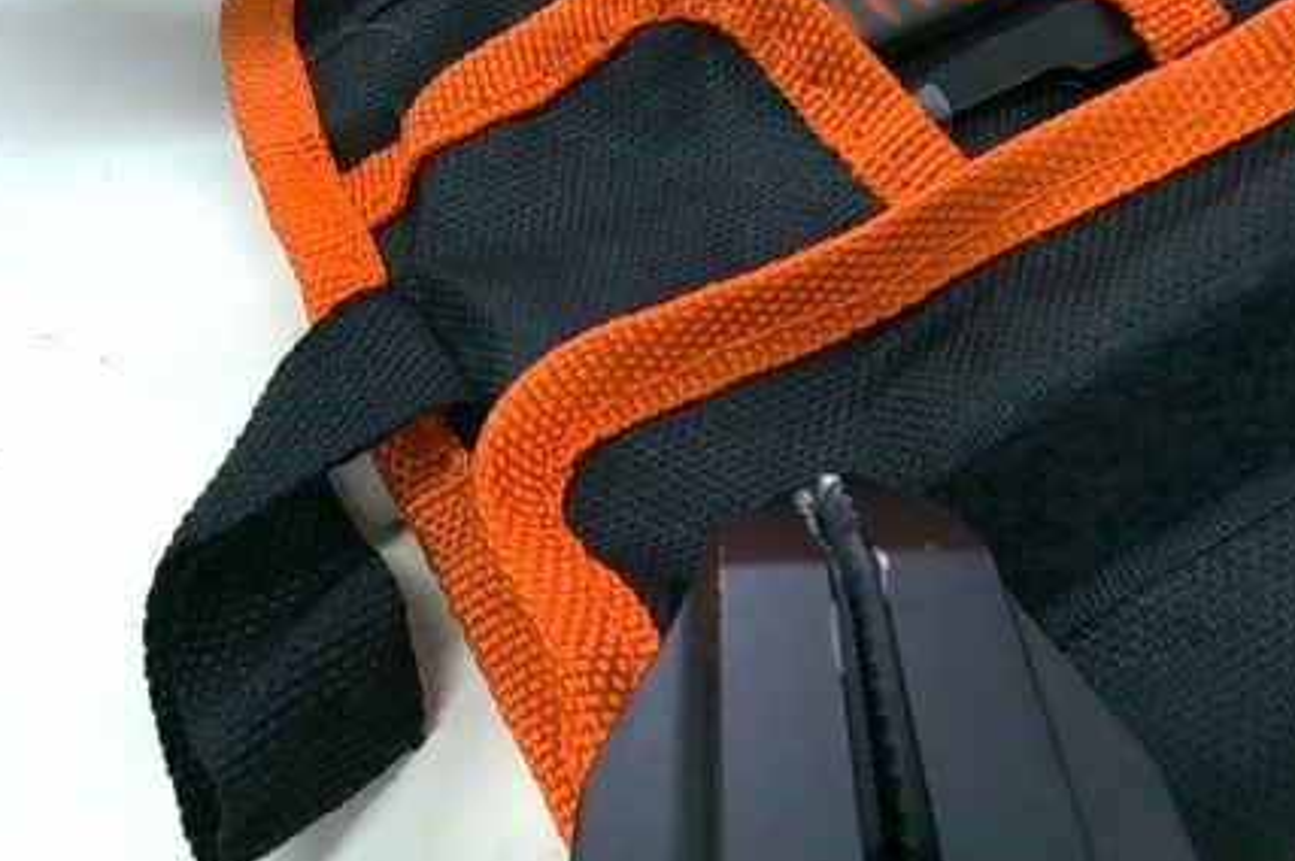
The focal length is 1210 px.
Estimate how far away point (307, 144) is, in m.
0.14
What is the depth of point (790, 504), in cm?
9.8
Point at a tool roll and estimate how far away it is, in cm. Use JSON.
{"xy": [1269, 319], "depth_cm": 10.4}
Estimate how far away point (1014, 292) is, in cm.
11.2
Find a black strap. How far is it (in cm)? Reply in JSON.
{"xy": [286, 689], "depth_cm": 9.8}
